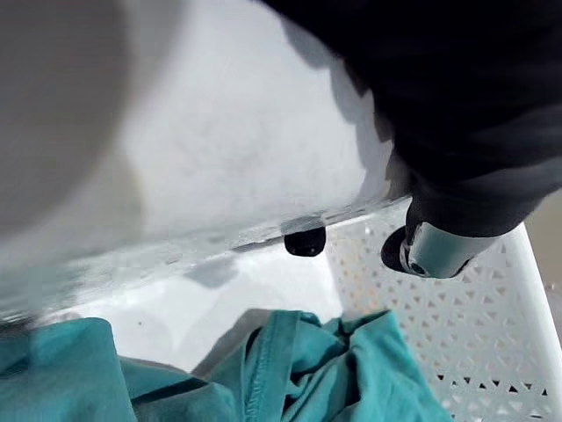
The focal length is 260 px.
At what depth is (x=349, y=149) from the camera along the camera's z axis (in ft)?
0.17

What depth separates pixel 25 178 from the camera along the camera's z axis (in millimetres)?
31

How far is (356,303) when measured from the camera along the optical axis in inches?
8.37

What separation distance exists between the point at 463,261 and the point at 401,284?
138 mm

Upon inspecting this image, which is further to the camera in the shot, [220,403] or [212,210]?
[220,403]

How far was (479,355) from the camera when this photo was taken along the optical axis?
17.4 cm

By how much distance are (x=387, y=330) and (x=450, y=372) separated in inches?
1.90

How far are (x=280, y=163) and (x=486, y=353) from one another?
20.4 centimetres

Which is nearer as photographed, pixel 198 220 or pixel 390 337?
pixel 198 220

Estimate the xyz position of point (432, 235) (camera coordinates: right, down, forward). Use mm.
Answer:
(37, 4, 69)

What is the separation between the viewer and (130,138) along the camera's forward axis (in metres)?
0.03

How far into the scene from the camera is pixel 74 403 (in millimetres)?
90

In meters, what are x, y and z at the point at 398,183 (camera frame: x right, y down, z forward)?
(0.025, -0.008, 0.060)

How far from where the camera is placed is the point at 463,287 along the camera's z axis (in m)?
0.18

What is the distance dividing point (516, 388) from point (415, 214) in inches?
5.87

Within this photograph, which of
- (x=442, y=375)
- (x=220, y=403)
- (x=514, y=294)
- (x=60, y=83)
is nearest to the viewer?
(x=60, y=83)

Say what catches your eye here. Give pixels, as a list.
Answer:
- teal garment (290, 369)

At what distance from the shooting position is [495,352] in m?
0.16
